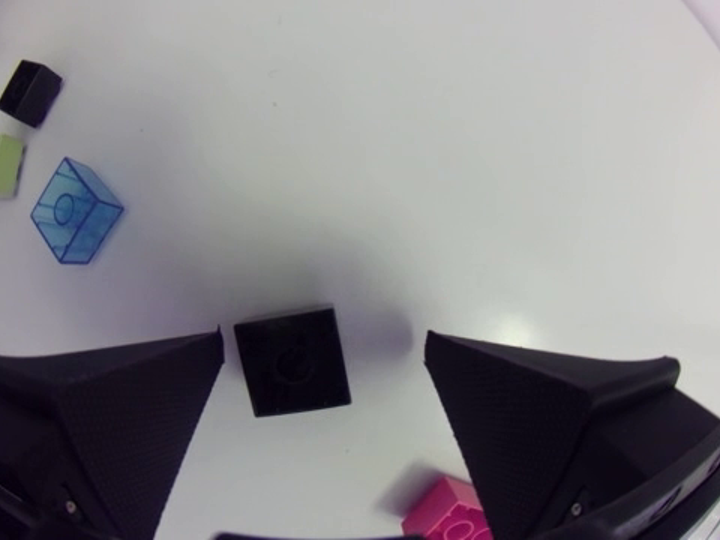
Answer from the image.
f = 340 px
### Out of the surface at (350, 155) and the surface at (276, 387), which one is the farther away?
the surface at (350, 155)

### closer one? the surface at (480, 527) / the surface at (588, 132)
the surface at (480, 527)

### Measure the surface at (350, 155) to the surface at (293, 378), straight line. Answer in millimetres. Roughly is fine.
83 millimetres

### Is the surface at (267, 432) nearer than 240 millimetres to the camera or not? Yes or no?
yes

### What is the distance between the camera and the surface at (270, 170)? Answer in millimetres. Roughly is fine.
122 millimetres

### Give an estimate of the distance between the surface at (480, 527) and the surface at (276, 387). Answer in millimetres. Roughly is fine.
108 millimetres

